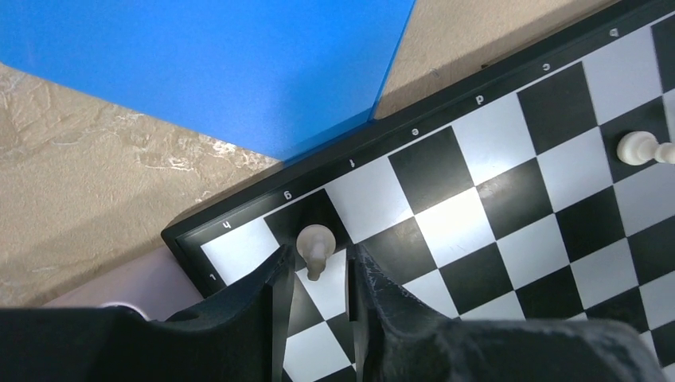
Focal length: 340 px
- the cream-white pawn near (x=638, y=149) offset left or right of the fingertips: Right: 14.2 centimeters
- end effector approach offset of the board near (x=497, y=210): 2.4 centimeters
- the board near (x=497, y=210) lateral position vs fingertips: Right: 8.3 centimeters
